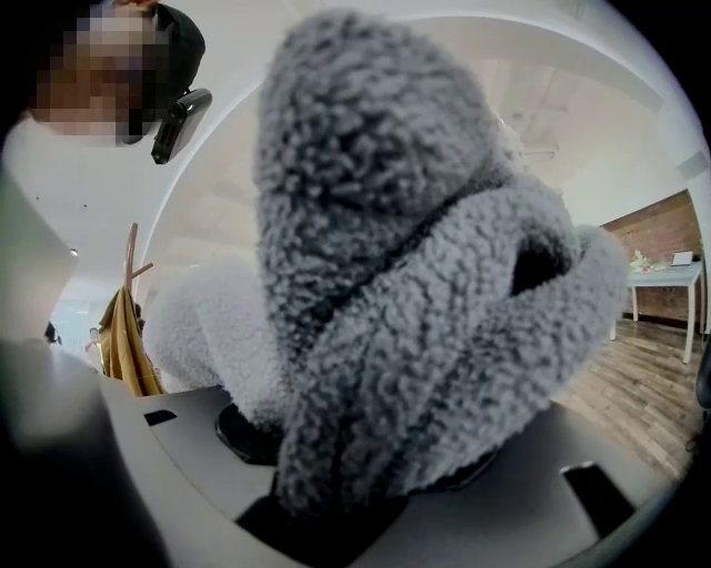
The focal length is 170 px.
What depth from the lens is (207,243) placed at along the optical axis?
3158 millimetres

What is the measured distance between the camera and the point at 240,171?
6.365ft
